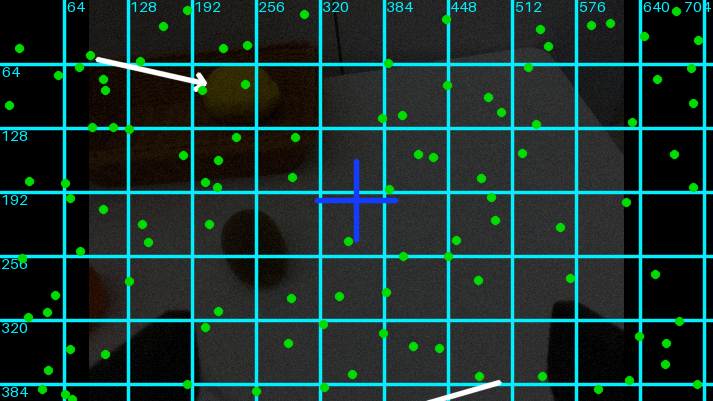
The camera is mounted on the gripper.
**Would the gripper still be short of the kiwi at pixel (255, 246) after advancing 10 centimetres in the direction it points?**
yes

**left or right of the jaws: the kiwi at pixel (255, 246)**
left

